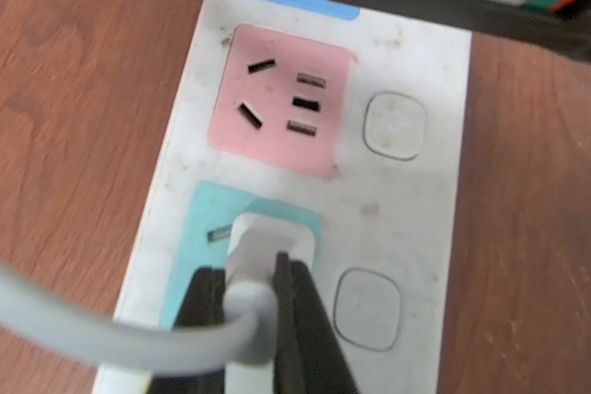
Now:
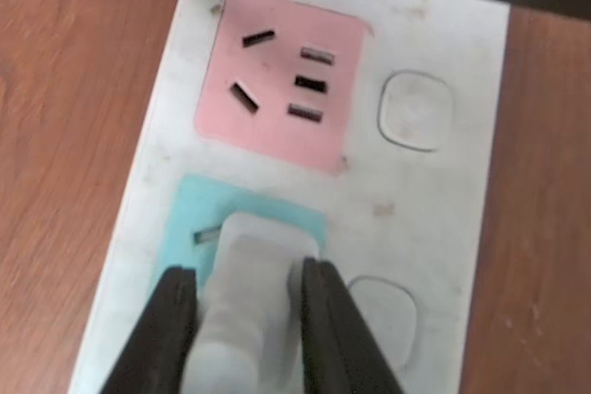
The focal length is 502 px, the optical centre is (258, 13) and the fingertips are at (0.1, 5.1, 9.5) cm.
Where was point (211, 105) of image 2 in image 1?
[222, 122]
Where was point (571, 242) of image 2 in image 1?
[542, 262]
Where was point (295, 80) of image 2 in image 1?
[293, 101]
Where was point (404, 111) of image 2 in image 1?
[385, 125]
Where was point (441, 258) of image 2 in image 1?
[419, 251]
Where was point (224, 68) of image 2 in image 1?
[233, 91]
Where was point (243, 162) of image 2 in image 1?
[249, 170]
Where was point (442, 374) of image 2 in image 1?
[423, 354]
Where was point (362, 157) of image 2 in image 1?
[350, 165]
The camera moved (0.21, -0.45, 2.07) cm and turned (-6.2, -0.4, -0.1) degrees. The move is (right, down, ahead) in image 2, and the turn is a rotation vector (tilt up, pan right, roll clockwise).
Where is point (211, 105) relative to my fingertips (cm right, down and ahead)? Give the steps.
Match in image 1: (222, 122)
Lens distortion: small, but non-square pixels can throw off triangulation
Estimated depth ≈ 11.8 cm
Right of the camera ≈ -1.1 cm
Down from the camera ≈ 2.0 cm
From the fingertips = (right, down, depth) - fingertips = (-1.1, 2.0, 11.8) - (0.1, 5.1, 9.5) = (-1.2, -3.1, 2.3) cm
Would closing now pinch that exact spot? no
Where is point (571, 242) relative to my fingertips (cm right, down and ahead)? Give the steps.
Match in image 1: (542, 262)
Lens distortion: small
Without the rotation = (542, 262) rotated by (6.2, 0.4, 0.1) degrees = (533, 199)
Shift in y = 199 - 242 = -43 px
Pixels from centre = 199 - 13 = 186 px
Depth = (focal length * move down - pixels from centre * move ahead) / shift = (502 * (-0.45) - 186 * 2.07) / (-43) = (-225.9 - 385.02) / (-43) = -610.92 / (-43) = 14.2 cm
Right of the camera ≈ 8.9 cm
Down from the camera ≈ 6.0 cm
From the fingertips = (right, down, depth) - fingertips = (8.9, 6.0, 14.2) - (0.1, 5.1, 9.5) = (8.8, 0.9, 4.7) cm
Would closing now pinch that exact spot? no
